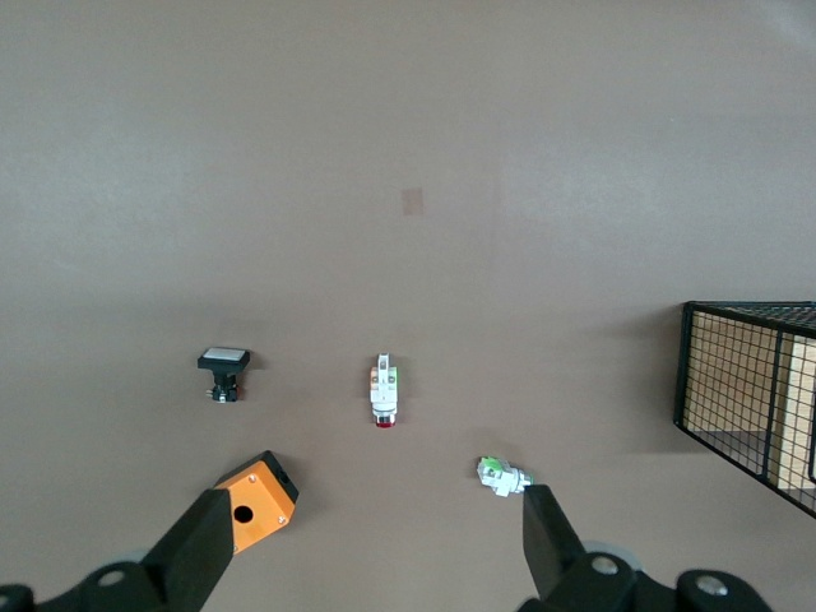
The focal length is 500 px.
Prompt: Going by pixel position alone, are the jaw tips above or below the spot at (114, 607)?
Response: Above.

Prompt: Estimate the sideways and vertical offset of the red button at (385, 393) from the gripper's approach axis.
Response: Left 20 millimeters; down 65 millimeters.

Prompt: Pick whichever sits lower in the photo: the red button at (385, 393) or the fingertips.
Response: The fingertips.

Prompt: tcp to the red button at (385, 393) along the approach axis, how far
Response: About 391 millimeters.

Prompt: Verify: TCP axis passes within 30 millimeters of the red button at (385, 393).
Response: no

